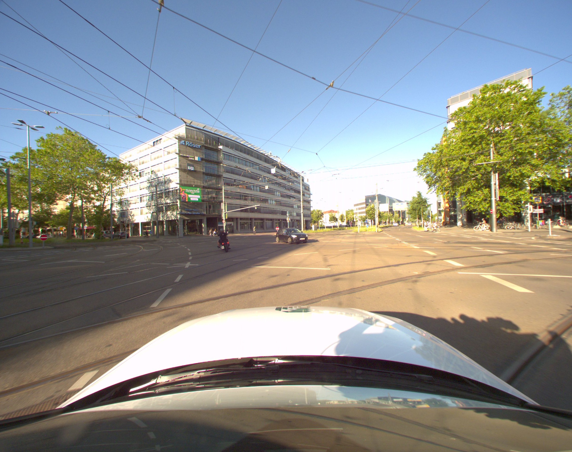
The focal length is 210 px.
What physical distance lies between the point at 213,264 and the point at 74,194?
40064 millimetres

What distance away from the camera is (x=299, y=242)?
19.8m

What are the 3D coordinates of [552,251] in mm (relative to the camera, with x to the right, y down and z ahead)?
(11938, 1200, 9752)

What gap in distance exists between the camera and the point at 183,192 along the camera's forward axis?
46340mm

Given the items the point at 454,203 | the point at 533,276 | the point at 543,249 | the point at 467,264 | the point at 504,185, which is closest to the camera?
the point at 533,276

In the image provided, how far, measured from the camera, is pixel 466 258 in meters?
8.74

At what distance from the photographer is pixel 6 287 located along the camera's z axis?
6329 millimetres

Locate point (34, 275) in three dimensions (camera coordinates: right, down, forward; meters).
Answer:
(-9.44, 1.87, 7.92)

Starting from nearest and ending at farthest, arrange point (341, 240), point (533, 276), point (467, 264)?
point (533, 276) < point (467, 264) < point (341, 240)

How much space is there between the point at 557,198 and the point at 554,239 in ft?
174

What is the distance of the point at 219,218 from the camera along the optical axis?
2162 inches

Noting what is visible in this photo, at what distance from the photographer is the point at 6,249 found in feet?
78.0

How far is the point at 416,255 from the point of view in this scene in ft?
31.5

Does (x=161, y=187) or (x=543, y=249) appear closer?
(x=543, y=249)

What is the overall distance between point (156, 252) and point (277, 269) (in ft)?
39.2

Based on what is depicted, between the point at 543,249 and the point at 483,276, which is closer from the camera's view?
the point at 483,276

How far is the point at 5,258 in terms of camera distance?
605 inches

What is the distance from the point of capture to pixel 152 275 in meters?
7.30

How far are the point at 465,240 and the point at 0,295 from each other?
24211 mm

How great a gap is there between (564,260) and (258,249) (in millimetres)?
13877

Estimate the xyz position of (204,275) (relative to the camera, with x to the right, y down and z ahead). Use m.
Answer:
(-2.82, 1.67, 7.08)

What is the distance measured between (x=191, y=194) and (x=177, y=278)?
4539 cm

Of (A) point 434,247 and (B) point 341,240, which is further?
(B) point 341,240
